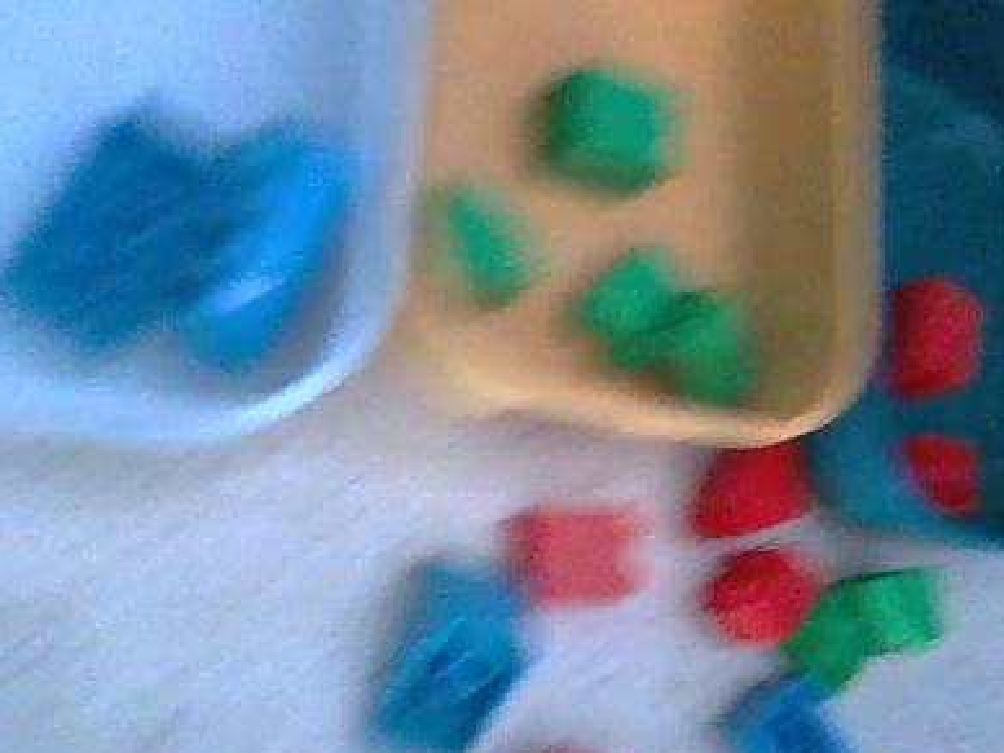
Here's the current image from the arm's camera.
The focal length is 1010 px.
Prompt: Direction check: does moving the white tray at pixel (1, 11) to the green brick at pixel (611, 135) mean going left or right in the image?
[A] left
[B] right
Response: [B] right

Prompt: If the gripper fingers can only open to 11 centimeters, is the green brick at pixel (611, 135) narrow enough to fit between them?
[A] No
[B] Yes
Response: [B] Yes

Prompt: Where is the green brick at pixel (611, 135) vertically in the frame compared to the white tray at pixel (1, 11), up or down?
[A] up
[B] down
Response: [B] down

